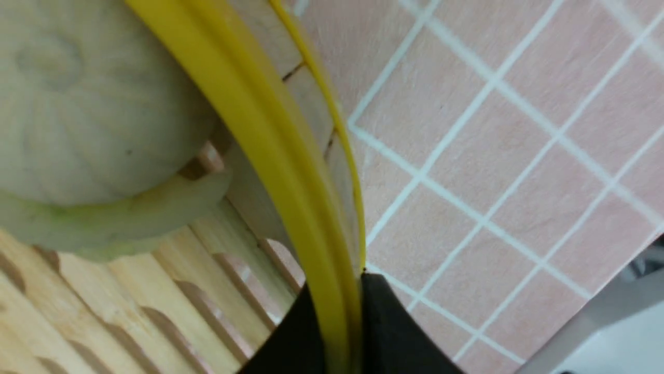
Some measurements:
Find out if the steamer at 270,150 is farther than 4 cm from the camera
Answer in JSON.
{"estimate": true}
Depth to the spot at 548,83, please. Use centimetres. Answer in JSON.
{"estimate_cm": 19.3}
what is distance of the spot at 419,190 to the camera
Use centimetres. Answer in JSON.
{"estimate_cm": 20.4}
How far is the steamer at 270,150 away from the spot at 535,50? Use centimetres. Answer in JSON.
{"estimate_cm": 15.4}
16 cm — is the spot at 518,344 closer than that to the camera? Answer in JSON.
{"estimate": false}
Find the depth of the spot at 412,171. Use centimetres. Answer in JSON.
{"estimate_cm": 20.0}
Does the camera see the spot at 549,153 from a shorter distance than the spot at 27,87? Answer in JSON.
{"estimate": false}
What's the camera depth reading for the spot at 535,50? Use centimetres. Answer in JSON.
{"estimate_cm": 18.7}
